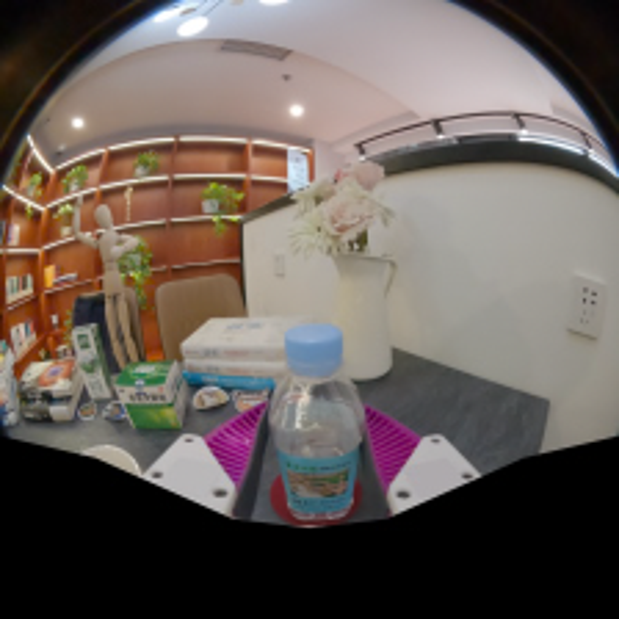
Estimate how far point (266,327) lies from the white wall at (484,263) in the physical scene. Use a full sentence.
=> The distance separating the white wall at (484,263) and point (266,327) is roughly 0.407 m.
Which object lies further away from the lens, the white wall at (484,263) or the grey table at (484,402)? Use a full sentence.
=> Depth comparison of the white wall at (484,263) and the grey table at (484,402): the farther is the white wall.
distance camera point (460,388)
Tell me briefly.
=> The camera is separated from point (460,388) by 0.322 m.
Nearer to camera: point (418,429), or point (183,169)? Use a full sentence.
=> Point (418,429) and point (183,169) differ in depth, and the closer of them is point (418,429).
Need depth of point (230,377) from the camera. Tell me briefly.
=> Point (230,377) is at a depth of 0.364 m.
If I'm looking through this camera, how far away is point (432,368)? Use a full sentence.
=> From the viewpoint of this photo, point (432,368) is 0.400 m away.
